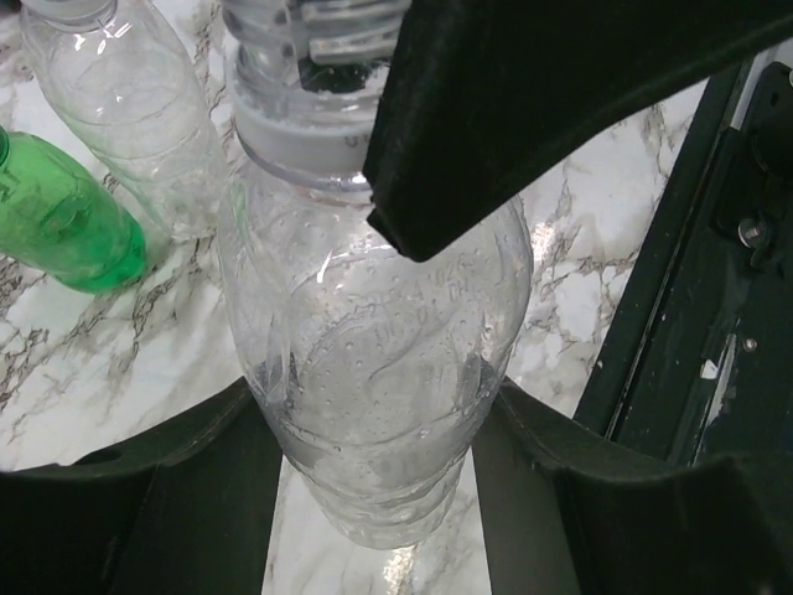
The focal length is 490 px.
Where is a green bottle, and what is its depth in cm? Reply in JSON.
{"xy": [65, 226], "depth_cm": 23.7}
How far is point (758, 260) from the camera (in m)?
0.41
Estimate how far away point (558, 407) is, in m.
0.36
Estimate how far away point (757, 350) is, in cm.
39.5
